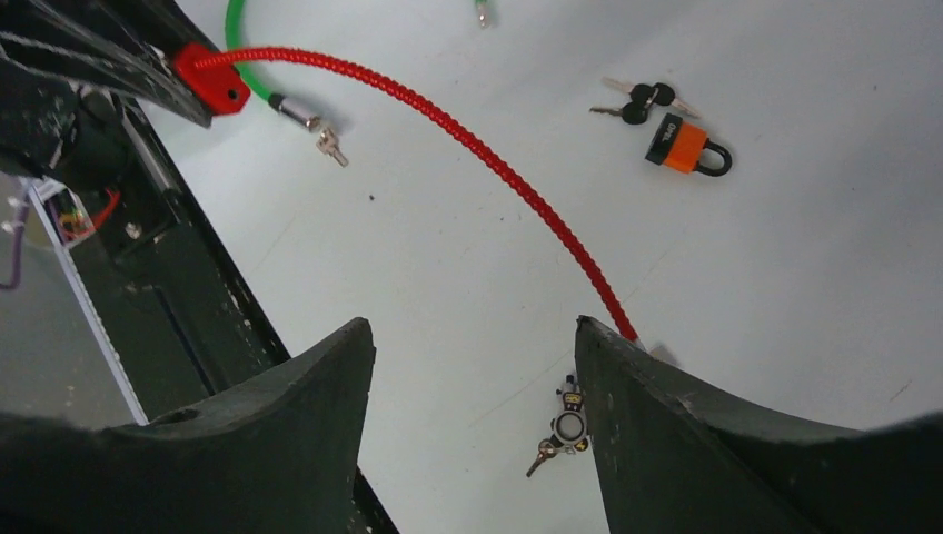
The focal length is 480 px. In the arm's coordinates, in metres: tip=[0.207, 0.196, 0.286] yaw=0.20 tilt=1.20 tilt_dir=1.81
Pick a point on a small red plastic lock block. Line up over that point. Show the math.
Small red plastic lock block: at (217, 83)
Where the gripper would land: (505, 386)
Gap right in the picture: about -0.123 m
Gap up in the picture: about 0.122 m
Picture right, in the arm's axes = (cos(yaw), sin(yaw)) = (cos(0.20), sin(0.20)) = (0.980, 0.199)
Picture up, in the arm's axes = (-sin(yaw), cos(yaw)) = (-0.199, 0.980)
Move = gap right * picture right + gap up * picture up = -0.123 * (0.980, 0.199) + 0.122 * (-0.199, 0.980) = (-0.145, 0.095) m
Goal = tip + move = (0.207, 0.196) + (-0.145, 0.095) = (0.062, 0.291) m
Length of the move = sqrt((-0.145)^2 + 0.095^2) = 0.173 m
Already lined up (within 0.02 m)? 0.173 >= 0.02, so no
